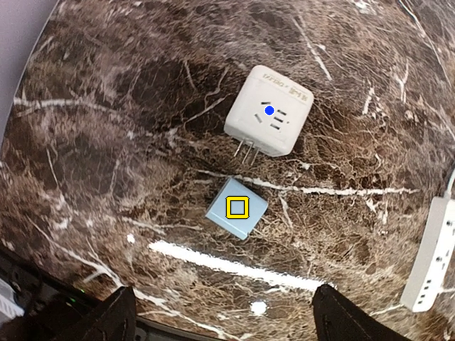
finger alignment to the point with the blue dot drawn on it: Right: 3.3 centimetres; up: 5.7 centimetres.
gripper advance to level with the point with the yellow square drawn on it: 11.6 centimetres.
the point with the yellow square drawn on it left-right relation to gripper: Right.
